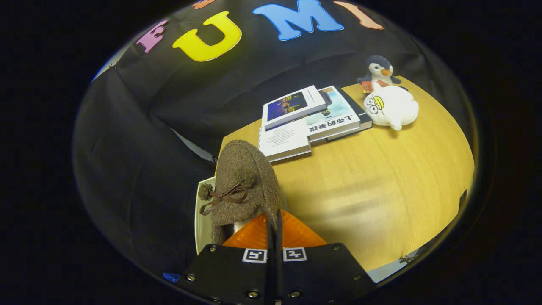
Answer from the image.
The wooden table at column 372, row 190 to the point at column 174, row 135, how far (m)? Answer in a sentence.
Going straight from the wooden table at column 372, row 190 to the point at column 174, row 135 covers 1.11 m.

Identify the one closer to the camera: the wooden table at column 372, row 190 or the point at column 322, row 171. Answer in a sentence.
For the wooden table at column 372, row 190 versus the point at column 322, row 171, closer to the camera is the wooden table at column 372, row 190.

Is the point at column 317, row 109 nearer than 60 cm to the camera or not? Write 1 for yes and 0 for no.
1

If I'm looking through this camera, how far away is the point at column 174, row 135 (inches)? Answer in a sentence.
The range from the camera to the point at column 174, row 135 is 31 in.

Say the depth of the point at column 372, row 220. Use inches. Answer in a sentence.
From the viewpoint of this photo, the point at column 372, row 220 is 10 in away.

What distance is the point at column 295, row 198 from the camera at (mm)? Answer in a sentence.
In camera coordinates, the point at column 295, row 198 has a depth of 380 mm.

